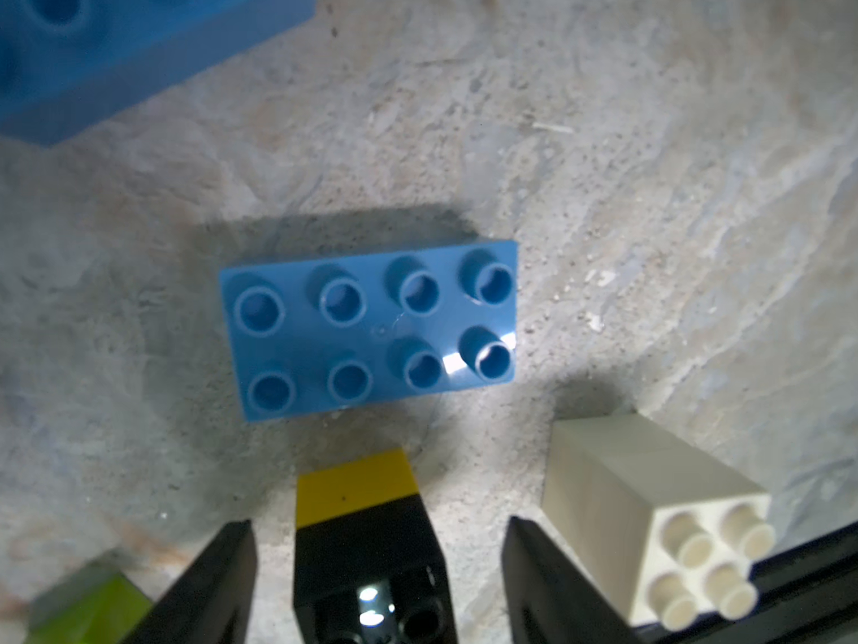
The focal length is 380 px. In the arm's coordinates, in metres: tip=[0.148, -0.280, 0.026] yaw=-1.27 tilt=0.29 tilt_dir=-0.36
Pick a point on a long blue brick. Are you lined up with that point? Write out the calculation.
Long blue brick: at (371, 328)
Going straight down, the gripper lands at: (377, 537)
Offset right in the picture ≈ -0.001 m
Offset up in the picture ≈ 0.051 m
Picture right, in the arm's axes = (cos(yaw), sin(yaw)) = (cos(-1.27), sin(-1.27)) = (0.296, -0.955)
Picture up, in the arm's axes = (-sin(yaw), cos(yaw)) = (0.955, 0.296)
Move = offset right · picture right + offset up · picture up = -0.001 · (0.296, -0.955) + 0.051 · (0.955, 0.296) = (0.048, 0.016) m
New position = tip + move = (0.148, -0.280) + (0.048, 0.016) = (0.196, -0.264) m
Distance to move = √(0.048² + 0.016²) = 0.051 m
Lined up (within 0.02 m)? 0.051 ≥ 0.02, so no
